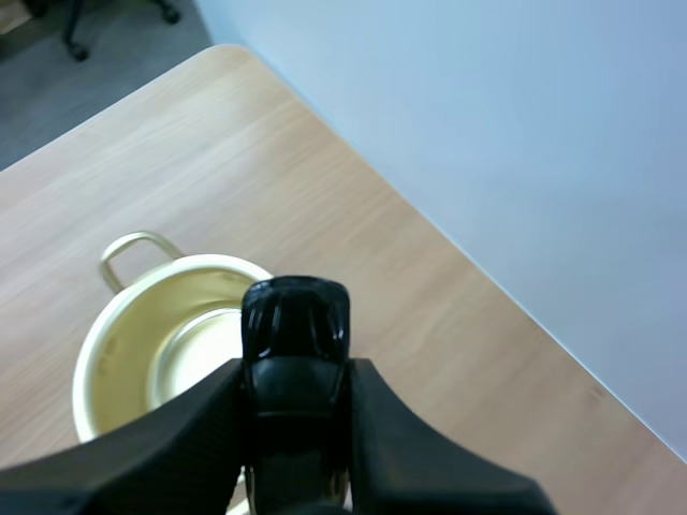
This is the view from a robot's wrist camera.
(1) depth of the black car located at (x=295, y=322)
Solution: Looks like 3.9 in.
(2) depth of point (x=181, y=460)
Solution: Looks like 2.8 in.
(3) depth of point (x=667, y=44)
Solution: Looks like 5.2 in.
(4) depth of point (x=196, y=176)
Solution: Looks like 17.1 in.
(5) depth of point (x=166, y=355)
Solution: Looks like 13.8 in.
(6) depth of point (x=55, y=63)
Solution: Looks like 61.9 in.
